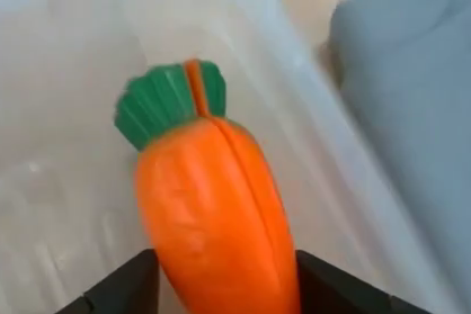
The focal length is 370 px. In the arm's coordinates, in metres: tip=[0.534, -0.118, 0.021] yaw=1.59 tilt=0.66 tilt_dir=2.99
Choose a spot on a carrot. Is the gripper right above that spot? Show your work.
Carrot: at (214, 253)
Spot straight below the gripper: (228, 269)
Offset right in the picture: about -0.008 m
Offset up in the picture: about 0.001 m
Picture right, in the arm's axes = (cos(yaw), sin(yaw)) = (cos(1.59), sin(1.59)) = (-0.019, 1.000)
Picture up, in the arm's axes = (-sin(yaw), cos(yaw)) = (-1.000, -0.019)
Move = offset right * picture right + offset up * picture up = -0.008 * (-0.019, 1.000) + 0.001 * (-1.000, -0.019) = (-0.001, -0.008) m
New position = tip + move = (0.534, -0.118) + (-0.001, -0.008) = (0.533, -0.126) m
Distance to move = sqrt((-0.001)^2 + (-0.008)^2) = 0.008 m
Lined up (within 0.02 m)? 0.008 < 0.02, so yes
